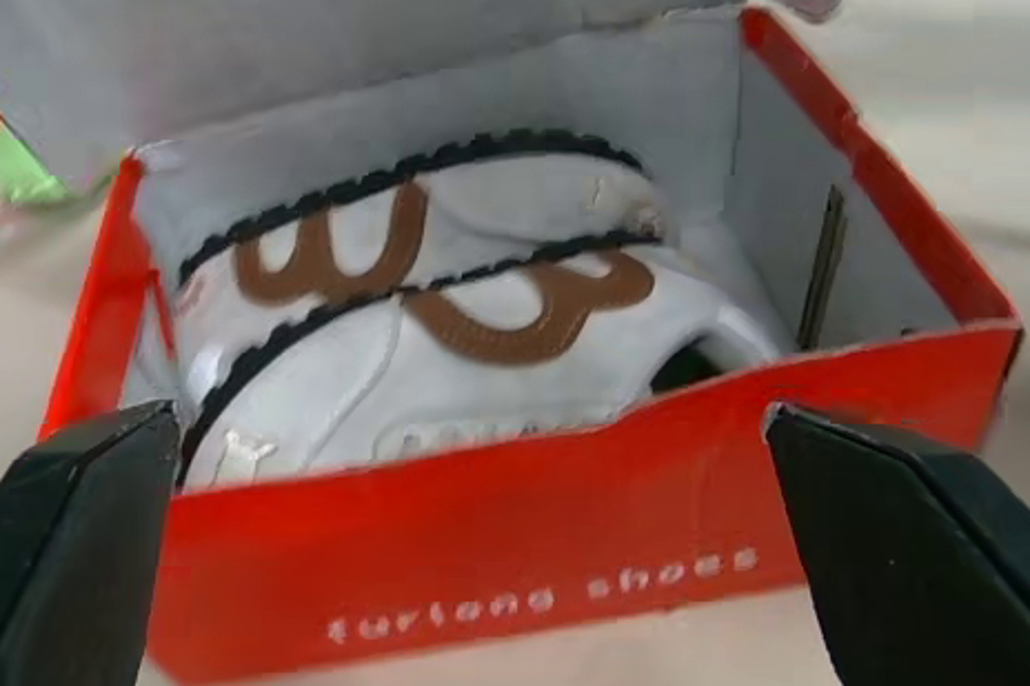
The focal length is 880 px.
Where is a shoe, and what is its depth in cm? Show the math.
Position in the image: (540, 345)
Opposite edges: (201, 418), (738, 308)
Apparent size = √((738 − 201)² + (418 − 308)²) = 548 px
Physical size ≈ 12.9 cm
Depth = focal length × physical size ÷ apparent size = 880 × 12.9 ÷ 548 = 20.7 cm
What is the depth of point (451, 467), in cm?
16.1
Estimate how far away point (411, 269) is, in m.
0.228
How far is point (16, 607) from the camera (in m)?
0.062
